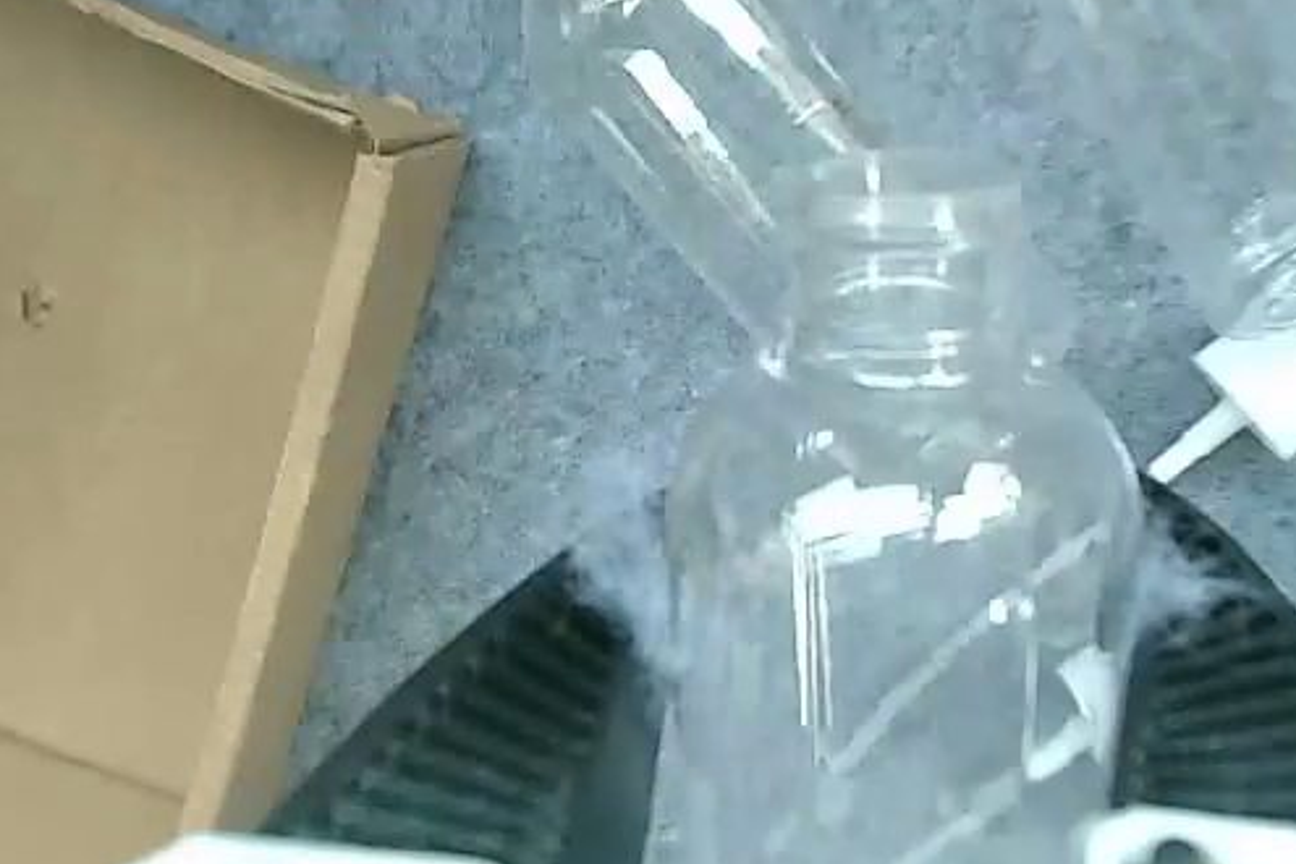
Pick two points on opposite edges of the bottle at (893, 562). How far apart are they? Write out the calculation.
Real size ≈ 4.2 cm
Edge pixels: (674, 562), (1114, 562)
Apparent size = 1114 - 674 = 440 px
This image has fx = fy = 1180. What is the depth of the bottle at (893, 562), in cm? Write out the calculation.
Depth = focal length · real size / apparent size = 1180 · 4.2 / 440 = 11.3 cm
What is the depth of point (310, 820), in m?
0.09
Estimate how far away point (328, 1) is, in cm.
19.6
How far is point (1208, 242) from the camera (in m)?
0.20
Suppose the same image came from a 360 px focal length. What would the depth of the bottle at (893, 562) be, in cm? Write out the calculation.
Depth = focal length · real size / apparent size = 360 · 4.2 / 440 = 3.4 cm
